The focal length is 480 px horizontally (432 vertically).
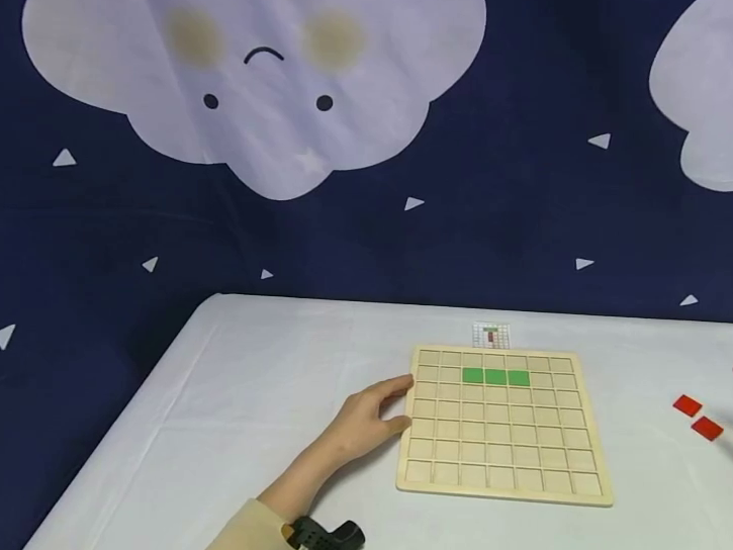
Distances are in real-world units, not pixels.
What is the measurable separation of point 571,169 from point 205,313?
1.840 feet

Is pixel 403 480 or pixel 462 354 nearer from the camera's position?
pixel 403 480

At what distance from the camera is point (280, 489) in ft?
1.467

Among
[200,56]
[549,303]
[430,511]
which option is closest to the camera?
[430,511]

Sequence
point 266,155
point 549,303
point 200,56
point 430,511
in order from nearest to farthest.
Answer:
point 430,511, point 200,56, point 266,155, point 549,303

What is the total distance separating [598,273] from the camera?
64.3 cm

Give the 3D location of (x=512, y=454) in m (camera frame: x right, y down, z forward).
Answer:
(0.161, 0.219, 0.507)

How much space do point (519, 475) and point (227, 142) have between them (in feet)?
1.753

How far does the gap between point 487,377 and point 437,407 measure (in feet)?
0.271

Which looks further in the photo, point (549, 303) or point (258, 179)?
point (549, 303)

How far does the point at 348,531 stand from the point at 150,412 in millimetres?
301

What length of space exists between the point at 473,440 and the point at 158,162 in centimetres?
52.9

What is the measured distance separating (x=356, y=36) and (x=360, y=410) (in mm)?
425

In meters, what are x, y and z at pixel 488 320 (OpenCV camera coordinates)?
(0.182, 0.075, 0.690)

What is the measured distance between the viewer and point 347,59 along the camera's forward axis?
49.7 centimetres

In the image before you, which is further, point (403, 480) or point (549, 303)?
point (549, 303)

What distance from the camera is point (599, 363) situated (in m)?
0.596

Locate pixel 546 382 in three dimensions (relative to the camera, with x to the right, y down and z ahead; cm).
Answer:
(23.0, 15.2, 58.3)

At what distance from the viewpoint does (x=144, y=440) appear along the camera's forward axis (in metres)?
0.563

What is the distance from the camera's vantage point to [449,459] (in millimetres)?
509

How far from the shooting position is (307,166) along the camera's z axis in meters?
0.588

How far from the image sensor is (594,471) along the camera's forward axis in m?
0.482

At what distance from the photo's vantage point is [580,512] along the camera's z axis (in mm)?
448
